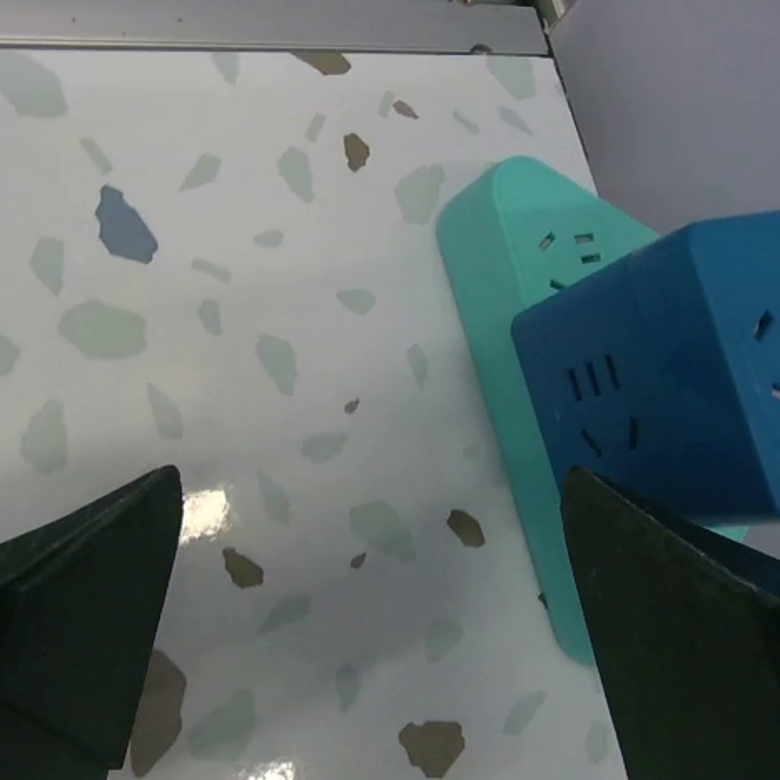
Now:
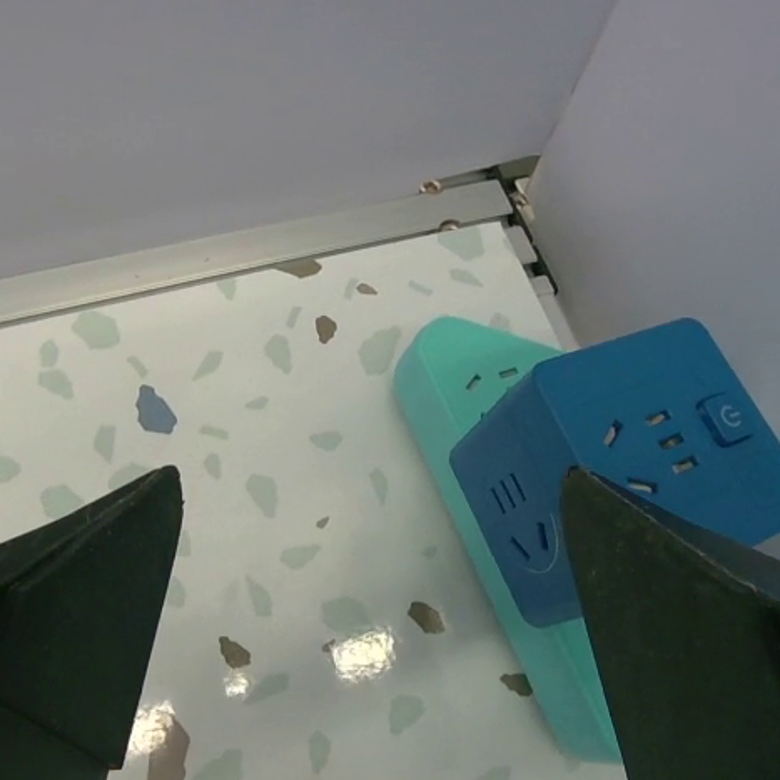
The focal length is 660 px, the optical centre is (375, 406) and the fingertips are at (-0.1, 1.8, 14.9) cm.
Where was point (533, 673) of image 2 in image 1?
[567, 596]
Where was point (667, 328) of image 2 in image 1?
out of view
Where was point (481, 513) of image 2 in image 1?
[545, 402]
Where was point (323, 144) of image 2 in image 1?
out of view
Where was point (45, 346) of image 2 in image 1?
out of view
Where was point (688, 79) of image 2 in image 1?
out of view
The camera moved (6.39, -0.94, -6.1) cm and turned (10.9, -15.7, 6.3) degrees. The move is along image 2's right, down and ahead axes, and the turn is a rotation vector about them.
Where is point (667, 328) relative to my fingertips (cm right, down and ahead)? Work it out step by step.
Same point in image 1: out of view, so can't triangulate
Depth ≈ 18.2 cm
Right of the camera = (x − centre x) × depth / focal length = (667 − 375) × 18.2 / 660 = 8.1 cm
Down from the camera = (y − centre y) × depth / focal length = (328 − 406) × 18.2 / 660 = -2.2 cm
From the fingertips = (right, down, depth) − fingertips = (8.1, -2.2, 18.2) − (-0.1, 1.8, 14.9) = (8.2, -4.0, 3.3) cm
Between the fingers? no
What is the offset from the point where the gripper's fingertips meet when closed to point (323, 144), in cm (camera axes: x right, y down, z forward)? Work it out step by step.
Same point in image 1: out of view, so can't triangulate
Depth ≈ 27.0 cm
Right of the camera = (x − centre x) × depth / focal length = (323 − 375) × 27.0 / 660 = -2.1 cm
Down from the camera = (y − centre y) × depth / focal length = (144 − 406) × 27.0 / 660 = -10.7 cm
From the fingertips = (right, down, depth) − fingertips = (-2.1, -10.7, 27.0) − (-0.1, 1.8, 14.9) = (-2.0, -12.5, 12.1) cm
Between the fingers? no
